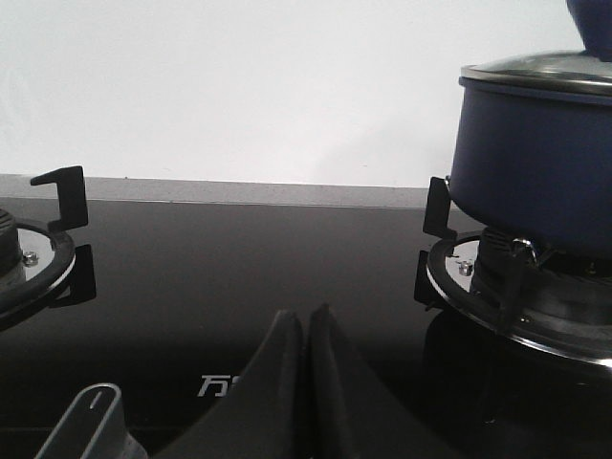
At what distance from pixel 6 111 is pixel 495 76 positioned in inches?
19.99

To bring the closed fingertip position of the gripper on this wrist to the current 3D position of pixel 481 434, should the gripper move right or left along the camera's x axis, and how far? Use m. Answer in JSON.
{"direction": "right", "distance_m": 0.080}

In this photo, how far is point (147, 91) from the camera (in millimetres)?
527

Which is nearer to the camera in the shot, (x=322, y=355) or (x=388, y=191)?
(x=322, y=355)

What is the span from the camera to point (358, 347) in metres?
0.270

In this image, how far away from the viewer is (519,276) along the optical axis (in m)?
0.272

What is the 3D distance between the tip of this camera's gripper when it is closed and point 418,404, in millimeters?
141

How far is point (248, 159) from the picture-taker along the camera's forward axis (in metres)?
0.562

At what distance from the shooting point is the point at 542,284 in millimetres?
290

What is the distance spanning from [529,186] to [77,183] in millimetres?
320

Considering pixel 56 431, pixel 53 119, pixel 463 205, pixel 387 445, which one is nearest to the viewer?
pixel 387 445

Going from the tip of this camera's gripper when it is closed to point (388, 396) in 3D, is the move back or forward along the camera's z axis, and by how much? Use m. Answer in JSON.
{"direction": "back", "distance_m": 0.039}

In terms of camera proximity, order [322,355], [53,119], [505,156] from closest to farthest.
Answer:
[322,355] < [505,156] < [53,119]

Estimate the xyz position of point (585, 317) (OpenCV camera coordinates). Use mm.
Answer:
(168, 65, 287)

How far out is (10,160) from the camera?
541 mm

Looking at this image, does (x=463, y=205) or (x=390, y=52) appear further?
(x=390, y=52)

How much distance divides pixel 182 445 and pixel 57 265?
30.6cm

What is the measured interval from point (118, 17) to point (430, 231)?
1.273 ft

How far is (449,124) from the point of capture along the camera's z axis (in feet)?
1.852

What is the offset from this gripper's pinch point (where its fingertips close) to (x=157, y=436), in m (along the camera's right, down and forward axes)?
(-0.064, 0.065, 0.089)

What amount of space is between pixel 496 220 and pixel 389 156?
0.972ft

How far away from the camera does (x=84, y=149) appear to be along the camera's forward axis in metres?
0.543

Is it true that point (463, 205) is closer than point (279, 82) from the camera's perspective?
Yes

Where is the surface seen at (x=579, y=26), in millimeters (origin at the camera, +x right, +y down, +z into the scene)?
(164, -111, 287)

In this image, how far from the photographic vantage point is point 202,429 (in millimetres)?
66

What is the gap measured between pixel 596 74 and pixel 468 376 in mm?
167

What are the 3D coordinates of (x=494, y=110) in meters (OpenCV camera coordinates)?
(0.108, -0.058, 0.273)
